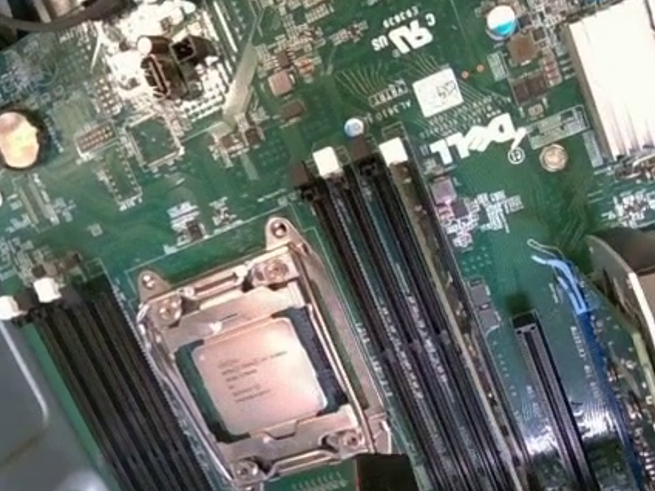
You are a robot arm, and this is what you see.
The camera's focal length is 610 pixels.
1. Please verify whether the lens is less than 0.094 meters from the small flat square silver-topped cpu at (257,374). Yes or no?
No
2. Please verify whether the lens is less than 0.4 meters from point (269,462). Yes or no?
Yes
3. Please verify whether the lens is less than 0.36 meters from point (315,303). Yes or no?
Yes
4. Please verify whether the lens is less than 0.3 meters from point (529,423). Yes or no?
Yes
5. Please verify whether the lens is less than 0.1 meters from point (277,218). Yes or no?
No
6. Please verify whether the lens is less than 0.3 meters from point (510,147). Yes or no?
Yes
